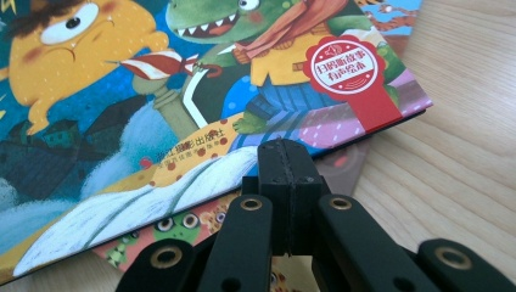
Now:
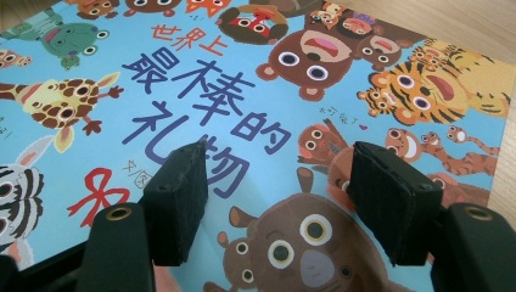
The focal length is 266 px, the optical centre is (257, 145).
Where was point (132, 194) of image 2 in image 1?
hidden
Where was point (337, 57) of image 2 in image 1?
out of view
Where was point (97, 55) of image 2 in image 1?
hidden
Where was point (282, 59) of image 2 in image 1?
out of view
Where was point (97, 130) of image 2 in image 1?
hidden
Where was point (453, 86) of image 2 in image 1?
out of view
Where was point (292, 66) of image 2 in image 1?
out of view
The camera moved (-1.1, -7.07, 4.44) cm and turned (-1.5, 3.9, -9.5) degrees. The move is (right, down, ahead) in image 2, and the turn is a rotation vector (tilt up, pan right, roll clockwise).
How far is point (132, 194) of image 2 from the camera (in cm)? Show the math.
In image 1: hidden, so can't triangulate
Depth ≈ 10.7 cm
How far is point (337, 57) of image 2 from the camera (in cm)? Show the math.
In image 1: out of view, so can't triangulate
Depth ≈ 14.8 cm
